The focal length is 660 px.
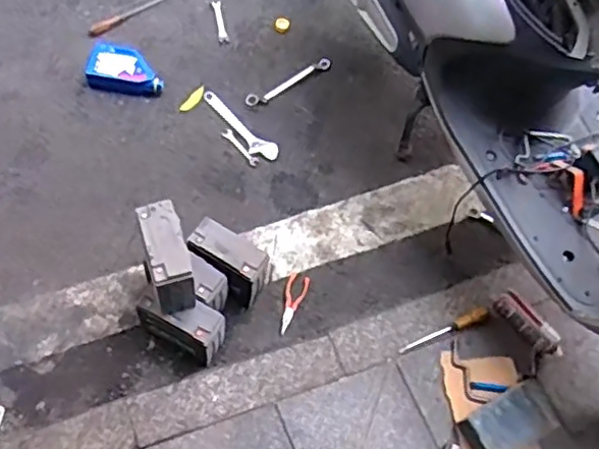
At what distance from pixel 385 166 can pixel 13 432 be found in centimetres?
109.6

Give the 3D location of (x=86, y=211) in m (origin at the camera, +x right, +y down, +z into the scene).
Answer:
(-0.538, -0.033, 1.622)

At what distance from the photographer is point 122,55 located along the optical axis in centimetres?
180.4

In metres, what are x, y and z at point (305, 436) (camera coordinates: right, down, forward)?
(0.011, 0.450, 1.401)

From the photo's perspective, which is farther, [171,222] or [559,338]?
[559,338]

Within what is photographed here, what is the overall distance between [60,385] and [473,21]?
1152 millimetres

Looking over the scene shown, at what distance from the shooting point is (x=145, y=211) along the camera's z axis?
126.9 cm

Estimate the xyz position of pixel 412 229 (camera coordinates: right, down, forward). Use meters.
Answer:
(0.282, 0.013, 1.669)

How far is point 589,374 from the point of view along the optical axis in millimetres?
1531

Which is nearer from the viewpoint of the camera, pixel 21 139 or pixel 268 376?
pixel 268 376

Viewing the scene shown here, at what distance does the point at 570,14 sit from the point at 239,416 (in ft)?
3.707

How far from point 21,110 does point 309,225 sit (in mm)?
842

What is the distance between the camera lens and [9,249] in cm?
152.6

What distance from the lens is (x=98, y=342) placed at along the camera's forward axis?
144.9 cm

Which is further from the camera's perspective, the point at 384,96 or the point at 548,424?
the point at 384,96

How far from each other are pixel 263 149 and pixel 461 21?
0.606 metres

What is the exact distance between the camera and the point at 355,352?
4.961 ft

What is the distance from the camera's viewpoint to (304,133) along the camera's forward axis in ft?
5.852

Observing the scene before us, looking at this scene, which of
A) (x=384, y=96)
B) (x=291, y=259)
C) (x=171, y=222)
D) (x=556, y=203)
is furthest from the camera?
(x=384, y=96)

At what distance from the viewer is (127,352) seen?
4.750ft

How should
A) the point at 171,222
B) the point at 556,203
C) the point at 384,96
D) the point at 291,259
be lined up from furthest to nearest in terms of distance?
the point at 384,96, the point at 291,259, the point at 556,203, the point at 171,222

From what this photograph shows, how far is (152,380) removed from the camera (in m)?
1.435

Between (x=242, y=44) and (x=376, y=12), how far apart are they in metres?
0.447
